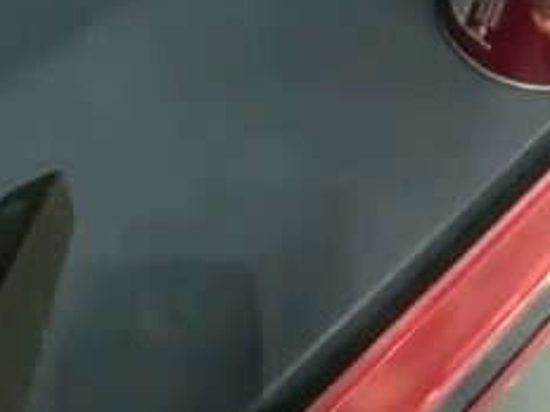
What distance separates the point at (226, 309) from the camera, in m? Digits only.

0.217

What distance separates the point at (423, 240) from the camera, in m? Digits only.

0.226

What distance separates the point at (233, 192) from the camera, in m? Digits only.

0.235

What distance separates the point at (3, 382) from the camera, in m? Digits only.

0.097

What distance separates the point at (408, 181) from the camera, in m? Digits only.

0.236

